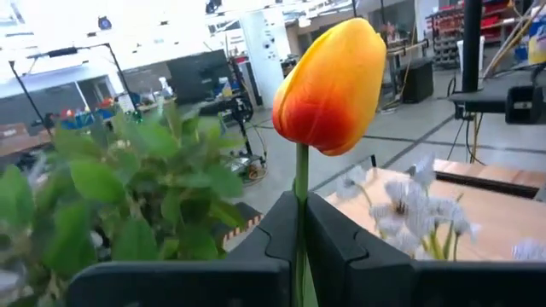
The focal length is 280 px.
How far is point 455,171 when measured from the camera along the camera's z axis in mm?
804

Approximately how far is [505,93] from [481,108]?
0.081 meters

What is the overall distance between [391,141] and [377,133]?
35.2cm

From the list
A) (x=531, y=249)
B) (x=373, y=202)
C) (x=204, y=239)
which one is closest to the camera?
(x=204, y=239)

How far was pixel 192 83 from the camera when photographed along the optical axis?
301.8 centimetres

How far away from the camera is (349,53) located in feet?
0.259

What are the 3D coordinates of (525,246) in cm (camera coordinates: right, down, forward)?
(31.0, 11.2, 34.0)

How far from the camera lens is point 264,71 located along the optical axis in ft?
16.322

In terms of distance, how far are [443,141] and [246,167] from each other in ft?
7.378

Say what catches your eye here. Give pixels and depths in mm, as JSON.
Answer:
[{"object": "yellow-orange tulip", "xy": [332, 85], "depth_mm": 79}]

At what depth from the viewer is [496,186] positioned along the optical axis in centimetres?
69.1

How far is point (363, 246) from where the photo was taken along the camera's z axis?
64 mm

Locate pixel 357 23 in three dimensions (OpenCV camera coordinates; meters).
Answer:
(0.025, -0.040, 0.082)

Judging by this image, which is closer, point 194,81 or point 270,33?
point 194,81

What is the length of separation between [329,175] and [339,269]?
2.899m

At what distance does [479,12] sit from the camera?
899 mm

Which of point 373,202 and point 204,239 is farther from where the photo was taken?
point 373,202

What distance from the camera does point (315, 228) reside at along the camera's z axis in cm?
8.2
